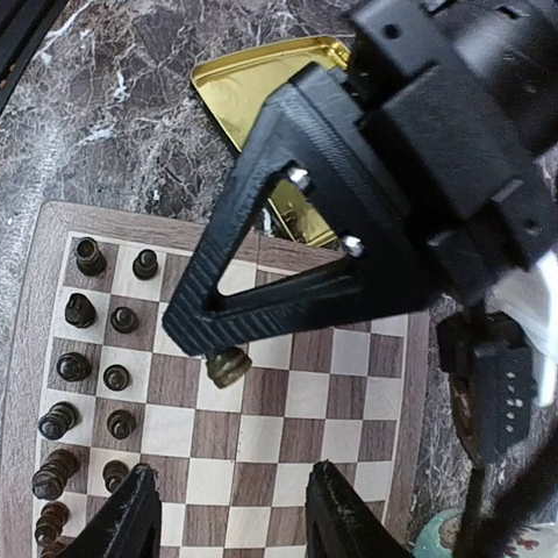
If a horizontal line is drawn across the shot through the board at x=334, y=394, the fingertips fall below it.
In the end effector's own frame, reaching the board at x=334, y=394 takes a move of 6.7 cm to the right, 9.1 cm down and 13.4 cm forward.
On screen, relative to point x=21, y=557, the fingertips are higher.
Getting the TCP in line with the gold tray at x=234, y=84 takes 0.0 cm to the right and 10.3 cm up.
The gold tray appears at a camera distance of 30.7 cm.
